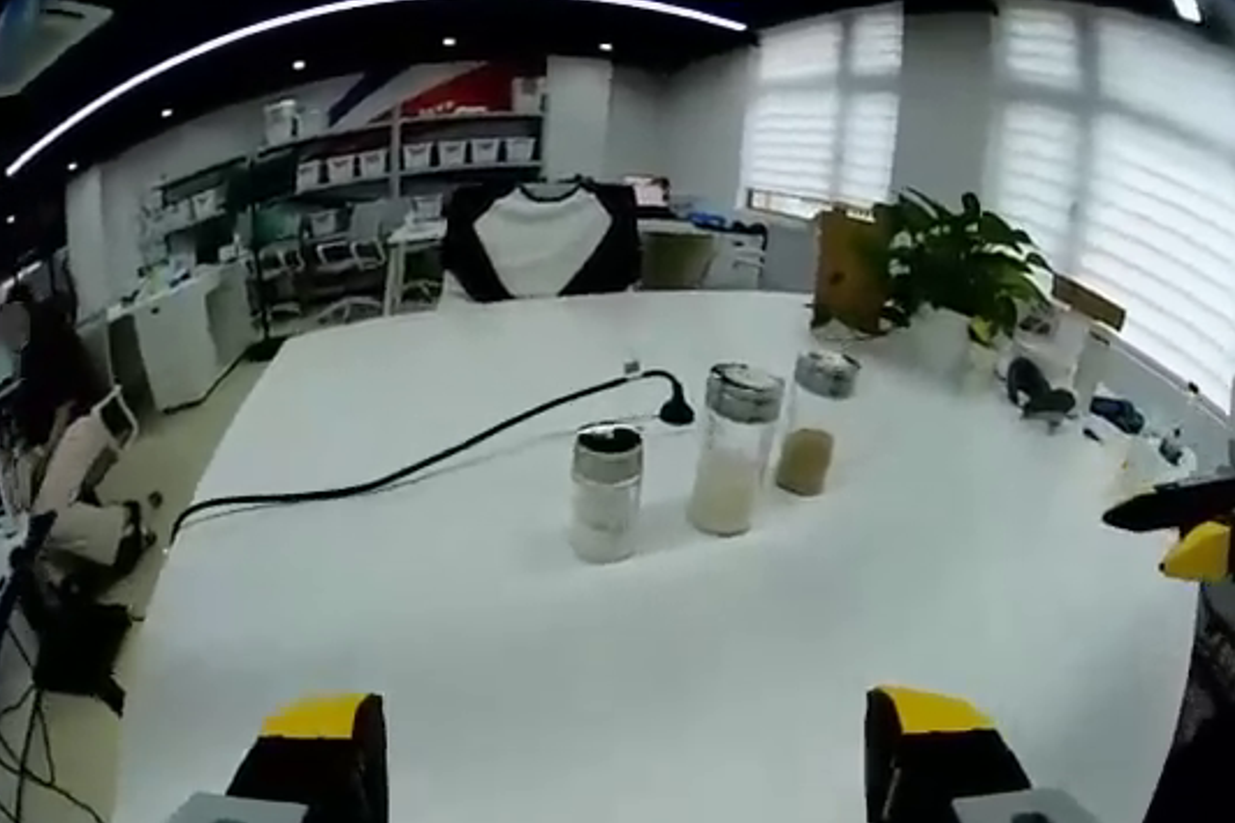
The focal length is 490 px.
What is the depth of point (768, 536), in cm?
37.3
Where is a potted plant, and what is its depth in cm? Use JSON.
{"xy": [955, 270], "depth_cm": 68.0}
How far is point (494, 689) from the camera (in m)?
0.248
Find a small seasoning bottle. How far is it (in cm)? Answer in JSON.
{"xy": [605, 448], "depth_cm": 29.6}
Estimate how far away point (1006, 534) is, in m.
0.388
